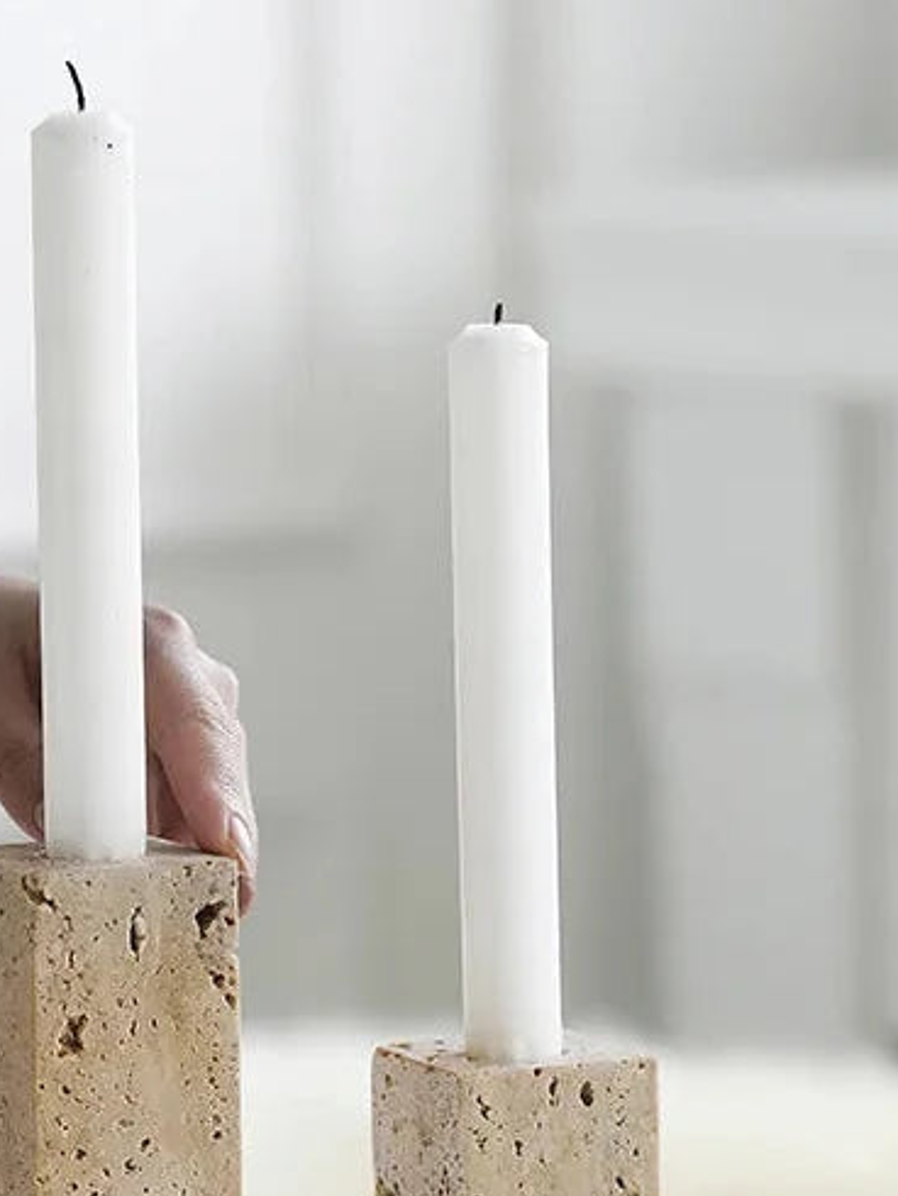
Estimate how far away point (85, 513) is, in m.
1.676
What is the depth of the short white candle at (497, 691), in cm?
170.2
